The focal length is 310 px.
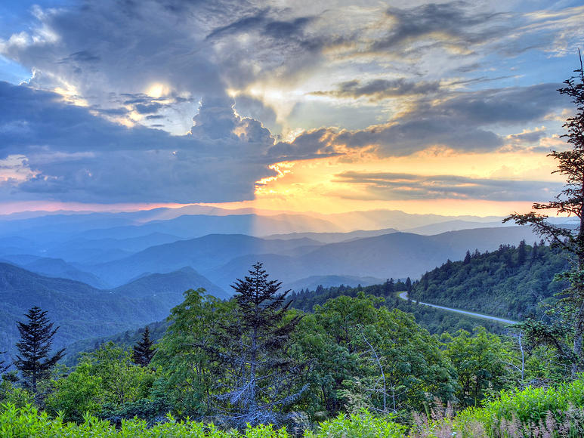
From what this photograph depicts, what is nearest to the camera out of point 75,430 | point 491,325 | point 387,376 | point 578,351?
point 75,430

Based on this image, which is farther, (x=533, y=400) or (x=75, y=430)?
(x=533, y=400)

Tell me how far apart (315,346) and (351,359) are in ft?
7.88

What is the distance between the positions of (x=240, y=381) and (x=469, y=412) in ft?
46.6

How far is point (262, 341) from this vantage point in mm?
19398

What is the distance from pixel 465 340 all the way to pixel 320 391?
12893 mm

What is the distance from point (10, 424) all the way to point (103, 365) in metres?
30.3

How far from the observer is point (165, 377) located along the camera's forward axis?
1998 cm

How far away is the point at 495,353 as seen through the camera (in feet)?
71.7

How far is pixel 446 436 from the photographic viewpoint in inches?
233

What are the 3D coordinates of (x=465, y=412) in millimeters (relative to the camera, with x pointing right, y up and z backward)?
(4786, -5392, -9047)

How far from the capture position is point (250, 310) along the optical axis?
63.7ft

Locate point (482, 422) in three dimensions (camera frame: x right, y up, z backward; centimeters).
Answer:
(412, -445, -712)

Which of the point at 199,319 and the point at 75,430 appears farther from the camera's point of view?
the point at 199,319

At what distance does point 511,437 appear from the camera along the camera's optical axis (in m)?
6.35

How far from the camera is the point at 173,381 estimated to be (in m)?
17.9

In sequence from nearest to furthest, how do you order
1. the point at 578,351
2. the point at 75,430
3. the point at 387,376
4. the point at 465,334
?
the point at 75,430 → the point at 578,351 → the point at 387,376 → the point at 465,334

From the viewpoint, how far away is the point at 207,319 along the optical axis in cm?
2068

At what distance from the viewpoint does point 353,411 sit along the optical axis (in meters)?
11.2

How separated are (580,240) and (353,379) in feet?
39.2

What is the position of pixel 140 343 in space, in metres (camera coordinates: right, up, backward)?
(-25.79, -21.02, -51.53)

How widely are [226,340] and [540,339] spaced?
15314 mm

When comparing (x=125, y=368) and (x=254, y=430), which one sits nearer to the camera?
(x=254, y=430)
